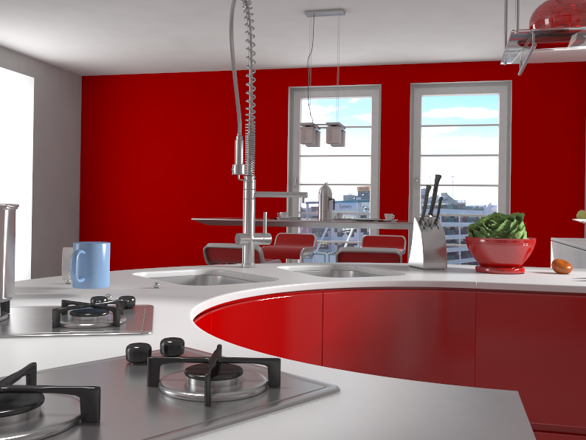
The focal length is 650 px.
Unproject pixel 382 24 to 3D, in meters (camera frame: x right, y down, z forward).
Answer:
(0.73, -1.60, 5.33)

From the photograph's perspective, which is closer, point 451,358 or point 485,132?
point 451,358

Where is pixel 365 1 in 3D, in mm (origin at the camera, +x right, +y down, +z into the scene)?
(531, -1592, 4747)

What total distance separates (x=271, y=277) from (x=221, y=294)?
16.6 inches

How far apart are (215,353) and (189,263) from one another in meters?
6.70

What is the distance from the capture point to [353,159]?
7.03 meters

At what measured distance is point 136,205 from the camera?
7489mm

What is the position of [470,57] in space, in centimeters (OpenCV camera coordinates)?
(176, -160, 645)

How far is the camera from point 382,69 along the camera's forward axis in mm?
6816

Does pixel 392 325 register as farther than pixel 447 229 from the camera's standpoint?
No

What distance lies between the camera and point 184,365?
82cm

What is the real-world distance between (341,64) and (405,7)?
1.98 meters

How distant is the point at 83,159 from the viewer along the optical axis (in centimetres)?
764

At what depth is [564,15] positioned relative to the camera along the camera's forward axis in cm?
201

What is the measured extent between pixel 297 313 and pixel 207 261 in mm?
2535

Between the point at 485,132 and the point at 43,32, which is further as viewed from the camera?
the point at 485,132

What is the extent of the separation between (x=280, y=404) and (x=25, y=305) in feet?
2.77

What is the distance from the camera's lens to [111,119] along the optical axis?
24.8ft

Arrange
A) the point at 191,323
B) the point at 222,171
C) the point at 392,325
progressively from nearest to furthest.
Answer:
1. the point at 191,323
2. the point at 392,325
3. the point at 222,171

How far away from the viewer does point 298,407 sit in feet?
2.20

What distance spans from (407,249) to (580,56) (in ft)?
15.1

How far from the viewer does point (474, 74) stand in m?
6.60

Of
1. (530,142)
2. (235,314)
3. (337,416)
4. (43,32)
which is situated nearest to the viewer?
(337,416)
